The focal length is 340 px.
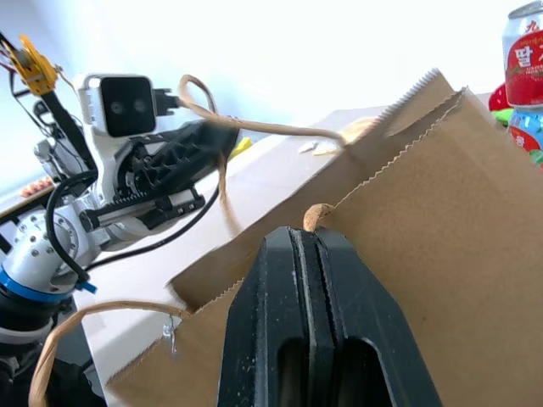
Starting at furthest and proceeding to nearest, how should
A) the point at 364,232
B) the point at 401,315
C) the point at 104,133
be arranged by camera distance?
the point at 104,133, the point at 364,232, the point at 401,315

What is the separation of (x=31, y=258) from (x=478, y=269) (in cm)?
30.5

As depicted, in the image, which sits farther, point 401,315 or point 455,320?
point 455,320

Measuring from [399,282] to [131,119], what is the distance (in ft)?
0.635

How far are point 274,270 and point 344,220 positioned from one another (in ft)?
0.116

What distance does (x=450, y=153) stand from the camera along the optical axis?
0.095 meters

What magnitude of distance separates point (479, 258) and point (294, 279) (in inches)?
2.53

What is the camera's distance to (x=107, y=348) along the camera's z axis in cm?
37.7

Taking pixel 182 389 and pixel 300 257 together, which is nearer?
pixel 300 257

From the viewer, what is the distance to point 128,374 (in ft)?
0.405

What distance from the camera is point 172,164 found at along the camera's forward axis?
21.8 centimetres

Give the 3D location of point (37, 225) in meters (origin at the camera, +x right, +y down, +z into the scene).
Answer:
(-0.185, 0.018, 0.267)

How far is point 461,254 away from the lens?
9.7cm

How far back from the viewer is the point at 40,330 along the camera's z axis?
0.964ft

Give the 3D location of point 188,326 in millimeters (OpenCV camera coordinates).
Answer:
(-29, 45, 122)

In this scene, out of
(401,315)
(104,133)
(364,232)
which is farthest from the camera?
(104,133)

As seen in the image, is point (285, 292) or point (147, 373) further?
point (147, 373)

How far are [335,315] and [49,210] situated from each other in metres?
0.262

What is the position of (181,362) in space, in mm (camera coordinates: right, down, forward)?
(-31, 58, 121)

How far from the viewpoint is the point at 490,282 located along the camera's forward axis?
0.097 metres

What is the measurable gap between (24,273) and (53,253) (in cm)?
3.0

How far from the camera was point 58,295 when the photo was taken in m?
0.287

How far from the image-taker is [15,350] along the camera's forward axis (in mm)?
290
